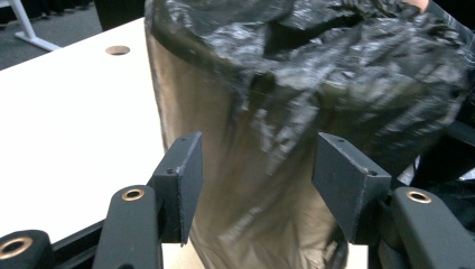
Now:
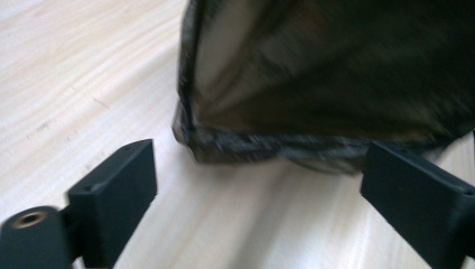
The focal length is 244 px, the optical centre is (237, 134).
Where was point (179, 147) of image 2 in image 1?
hidden
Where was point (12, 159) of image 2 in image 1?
out of view
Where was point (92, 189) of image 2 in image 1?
on the gripper
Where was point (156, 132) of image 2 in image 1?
hidden
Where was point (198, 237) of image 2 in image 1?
out of view
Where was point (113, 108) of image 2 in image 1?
[77, 191]
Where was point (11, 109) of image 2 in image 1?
out of view
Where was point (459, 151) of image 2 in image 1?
hidden
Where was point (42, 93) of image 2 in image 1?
[14, 184]
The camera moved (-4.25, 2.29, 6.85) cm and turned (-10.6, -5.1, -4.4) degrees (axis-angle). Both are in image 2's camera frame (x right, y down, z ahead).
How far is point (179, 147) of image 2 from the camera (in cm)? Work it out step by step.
Same point in image 1: hidden, so can't triangulate
Depth: about 20.5 cm
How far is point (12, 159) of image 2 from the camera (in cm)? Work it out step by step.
Same point in image 1: out of view, so can't triangulate
Depth: about 18.2 cm
